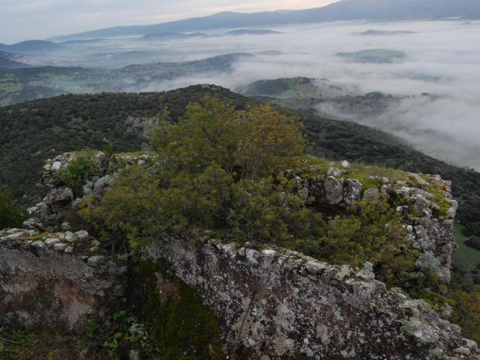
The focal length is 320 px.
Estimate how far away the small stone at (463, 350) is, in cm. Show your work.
Edge pixels: (454, 349), (469, 353)
Physical size ≈ 29.6 cm
Size in pixels = √((469 − 454)² + (353 − 349)²) = 16 px
Depth = focal length × physical size ÷ size in pixels = 320 × 29.6 ÷ 16 = 592.0 cm
